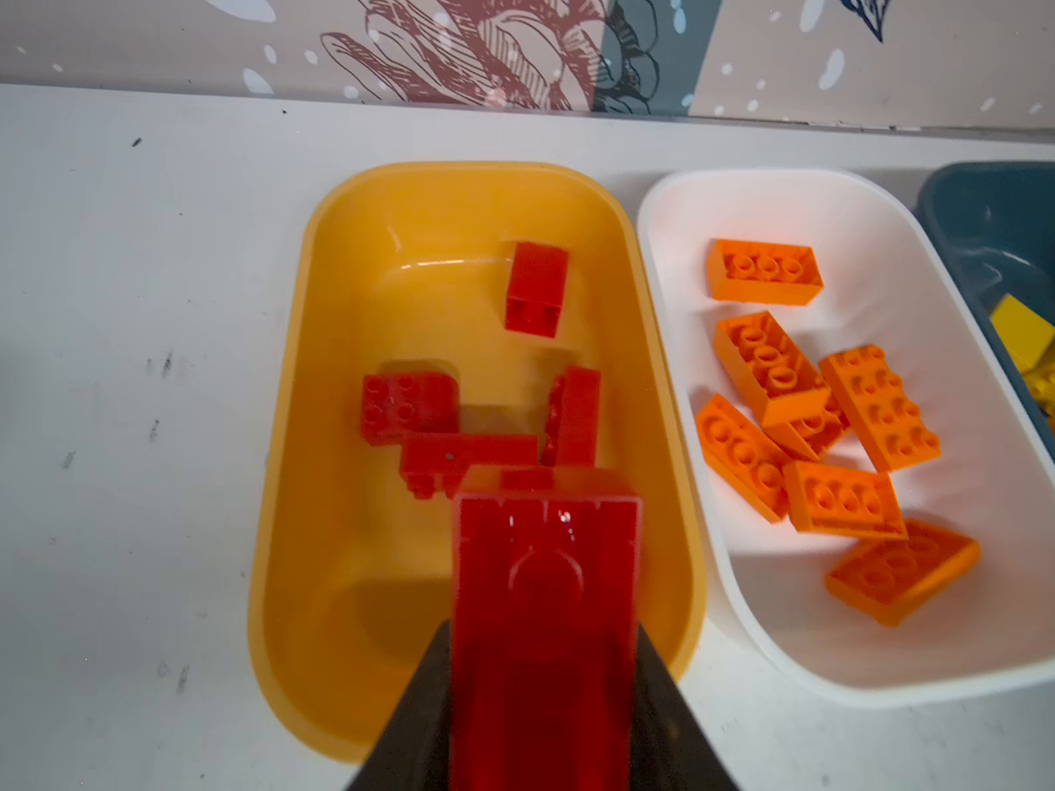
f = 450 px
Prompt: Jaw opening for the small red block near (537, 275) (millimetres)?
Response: 31

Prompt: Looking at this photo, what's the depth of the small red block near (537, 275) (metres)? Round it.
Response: 0.25

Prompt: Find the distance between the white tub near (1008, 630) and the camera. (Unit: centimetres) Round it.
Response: 19

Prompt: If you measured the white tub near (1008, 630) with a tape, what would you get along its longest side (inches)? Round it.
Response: 10

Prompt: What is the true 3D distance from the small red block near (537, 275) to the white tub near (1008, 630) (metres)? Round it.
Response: 0.26

